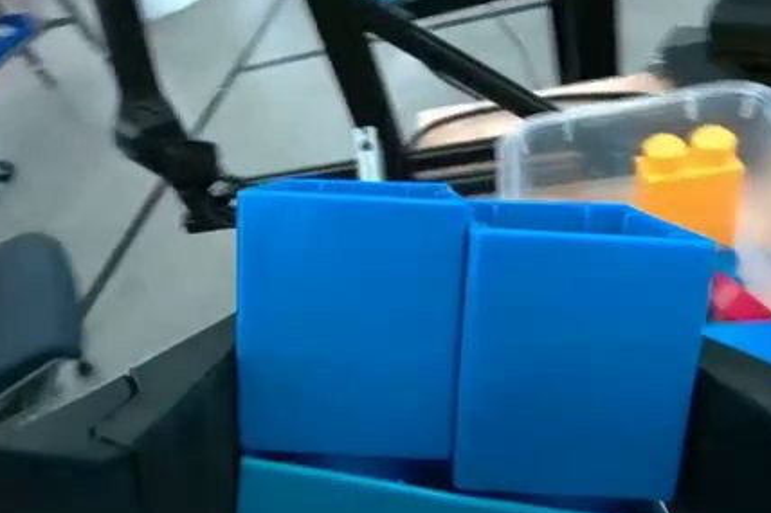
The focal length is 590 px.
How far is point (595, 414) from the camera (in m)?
0.08
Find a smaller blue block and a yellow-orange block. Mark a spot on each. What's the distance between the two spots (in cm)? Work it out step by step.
Smaller blue block: at (759, 337), depth ≈ 36.0 cm
Yellow-orange block: at (690, 173), depth ≈ 40.8 cm
Gap in the image plane ≈ 10.8 cm
Depth gap = 40.8 - 36.0 = 4.8 cm
Total distance = √(gap in the image plane² + depth gap²) = √(10.8² + 4.8²) = 11.8 cm
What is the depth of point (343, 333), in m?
0.08
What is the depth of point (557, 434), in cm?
7.8
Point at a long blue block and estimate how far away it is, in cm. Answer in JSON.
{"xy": [310, 508], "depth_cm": 8.1}
